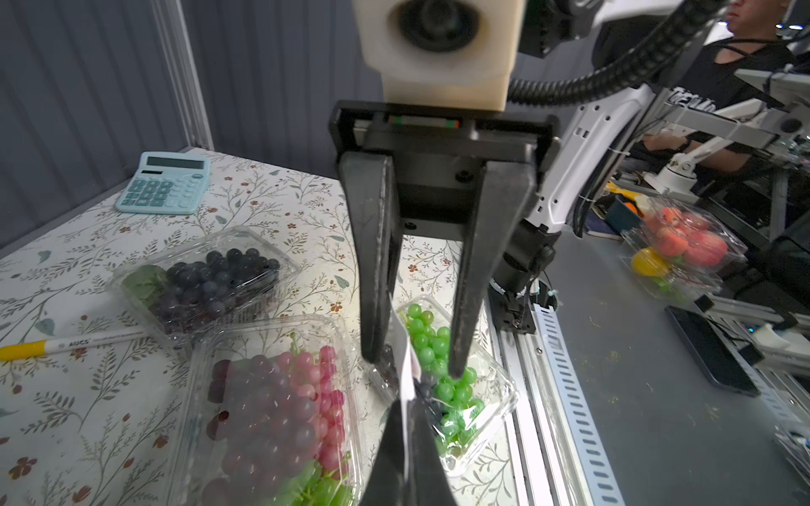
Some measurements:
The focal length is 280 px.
Can you tell me the distance from the gripper's fingers to the red-and-green grape box seen at x=272, y=403, in millimetres? Roughly is fine. Number only.
Answer:
230
